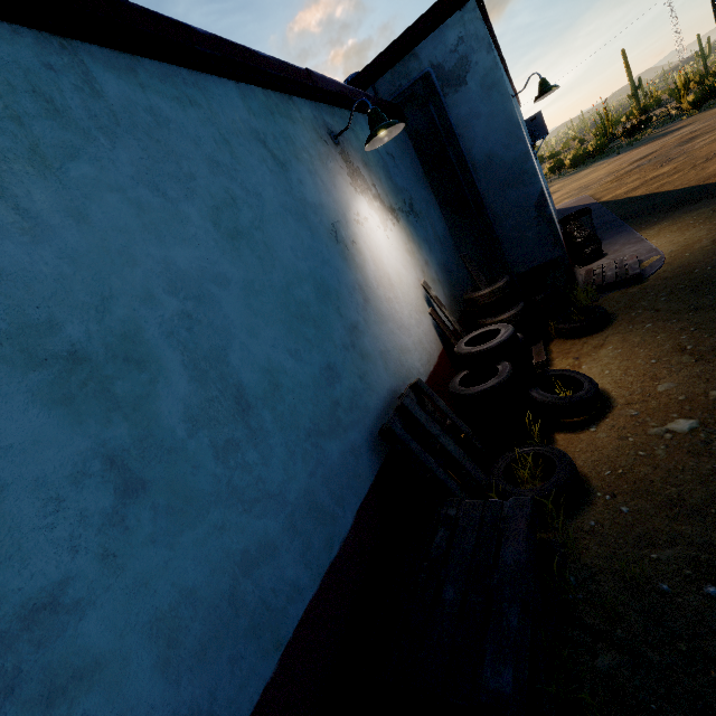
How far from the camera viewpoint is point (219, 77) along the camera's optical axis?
2.68 meters

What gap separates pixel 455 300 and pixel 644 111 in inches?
3114

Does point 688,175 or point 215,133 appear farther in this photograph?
point 688,175

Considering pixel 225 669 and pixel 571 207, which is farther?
pixel 571 207

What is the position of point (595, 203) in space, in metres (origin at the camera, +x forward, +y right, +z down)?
(13.48, 8.95, -5.84)

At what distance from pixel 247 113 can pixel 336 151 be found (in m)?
1.26

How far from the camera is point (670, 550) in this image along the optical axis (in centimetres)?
212

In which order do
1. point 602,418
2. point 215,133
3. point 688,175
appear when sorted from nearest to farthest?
point 215,133 < point 602,418 < point 688,175

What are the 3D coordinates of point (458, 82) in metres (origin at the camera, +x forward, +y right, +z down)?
(5.66, 1.58, -4.36)

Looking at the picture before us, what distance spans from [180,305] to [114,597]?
1.30 metres

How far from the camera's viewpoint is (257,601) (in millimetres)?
1778

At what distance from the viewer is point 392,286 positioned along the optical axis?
158 inches

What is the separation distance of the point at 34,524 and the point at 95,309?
856mm

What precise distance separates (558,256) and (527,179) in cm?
139

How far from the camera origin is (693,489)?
238 centimetres

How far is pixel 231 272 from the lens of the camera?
223 centimetres

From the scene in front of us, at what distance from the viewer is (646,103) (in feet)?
191

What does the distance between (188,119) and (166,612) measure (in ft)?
8.98

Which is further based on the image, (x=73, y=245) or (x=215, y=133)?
(x=215, y=133)

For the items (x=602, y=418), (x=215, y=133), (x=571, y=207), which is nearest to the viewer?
(x=215, y=133)

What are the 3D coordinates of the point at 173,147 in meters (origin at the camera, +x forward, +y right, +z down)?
(2.16, -1.11, -1.27)

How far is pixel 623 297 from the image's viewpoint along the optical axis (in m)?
5.38

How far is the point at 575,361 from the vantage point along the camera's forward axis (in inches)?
175
